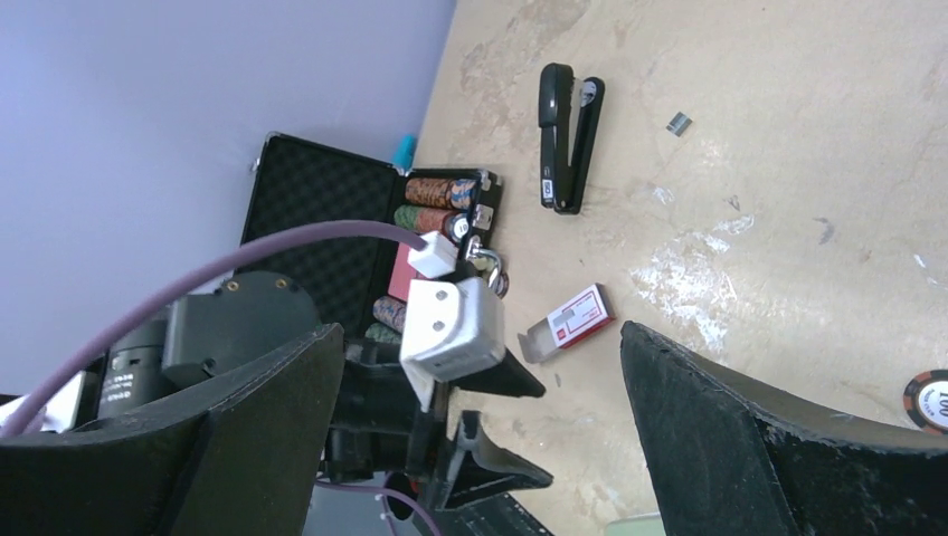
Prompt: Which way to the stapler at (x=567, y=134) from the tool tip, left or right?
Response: Right.

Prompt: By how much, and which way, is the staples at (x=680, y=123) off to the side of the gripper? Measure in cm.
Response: Right 18.2 cm.

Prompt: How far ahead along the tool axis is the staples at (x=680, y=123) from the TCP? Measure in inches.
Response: About 12.6 in.

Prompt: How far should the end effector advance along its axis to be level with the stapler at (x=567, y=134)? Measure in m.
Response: About 0.367 m.

